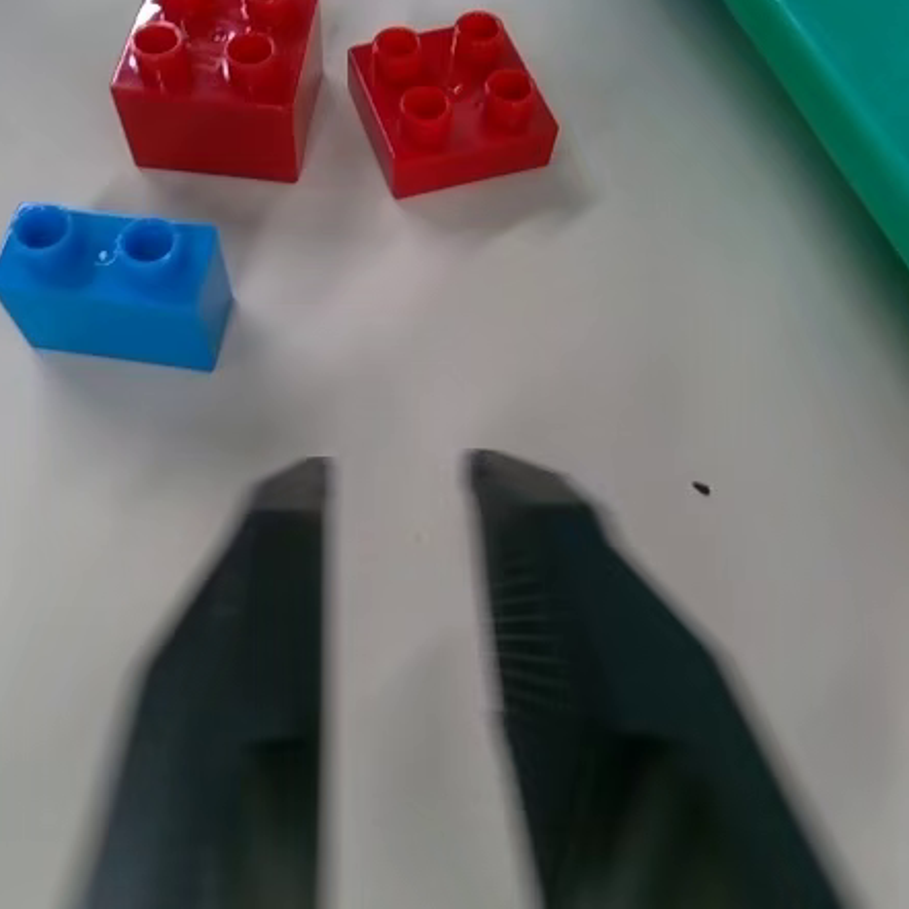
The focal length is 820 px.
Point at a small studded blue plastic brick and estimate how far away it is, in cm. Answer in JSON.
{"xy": [91, 282], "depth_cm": 12.4}
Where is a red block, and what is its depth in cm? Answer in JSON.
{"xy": [219, 70], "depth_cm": 14.5}
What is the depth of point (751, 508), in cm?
13.2
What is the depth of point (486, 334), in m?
0.146
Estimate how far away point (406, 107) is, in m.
0.148
